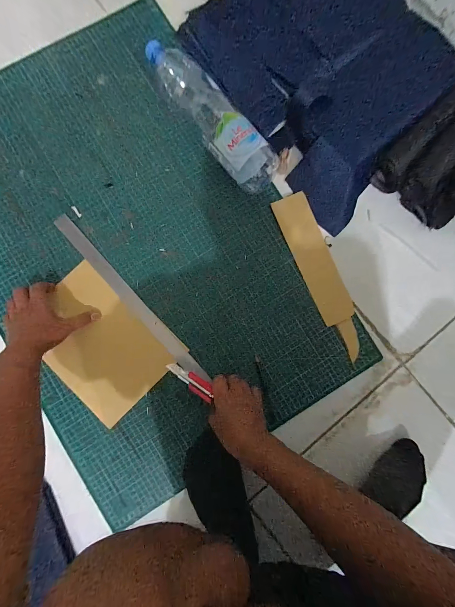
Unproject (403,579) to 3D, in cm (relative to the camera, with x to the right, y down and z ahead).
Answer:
(17.5, 27.3, 26.1)

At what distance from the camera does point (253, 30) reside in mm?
502

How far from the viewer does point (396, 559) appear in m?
0.272

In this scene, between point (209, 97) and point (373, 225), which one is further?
point (373, 225)

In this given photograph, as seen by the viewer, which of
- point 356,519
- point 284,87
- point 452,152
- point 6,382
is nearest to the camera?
point 356,519

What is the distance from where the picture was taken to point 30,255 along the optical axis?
1.664ft

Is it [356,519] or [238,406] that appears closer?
[356,519]

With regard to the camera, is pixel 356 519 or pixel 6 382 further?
pixel 6 382

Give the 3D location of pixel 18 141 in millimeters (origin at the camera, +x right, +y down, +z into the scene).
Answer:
(-417, -323, 515)

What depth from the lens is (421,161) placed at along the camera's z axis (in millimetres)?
482

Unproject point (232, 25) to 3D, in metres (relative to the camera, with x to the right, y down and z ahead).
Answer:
(0.010, -0.548, 0.509)

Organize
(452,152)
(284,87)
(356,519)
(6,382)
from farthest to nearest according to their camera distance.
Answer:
(284,87)
(452,152)
(6,382)
(356,519)

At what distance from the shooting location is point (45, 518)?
454 mm

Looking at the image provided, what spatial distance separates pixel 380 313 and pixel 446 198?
238 mm

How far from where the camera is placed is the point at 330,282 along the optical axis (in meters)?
0.509

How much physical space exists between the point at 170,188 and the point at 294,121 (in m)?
0.281

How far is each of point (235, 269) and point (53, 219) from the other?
1.222 feet

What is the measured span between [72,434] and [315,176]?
682mm

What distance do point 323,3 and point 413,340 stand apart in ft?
2.249

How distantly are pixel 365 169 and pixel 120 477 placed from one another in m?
0.740

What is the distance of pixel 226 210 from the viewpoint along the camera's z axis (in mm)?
522

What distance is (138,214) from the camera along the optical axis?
0.516 metres

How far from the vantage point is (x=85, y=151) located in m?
0.519
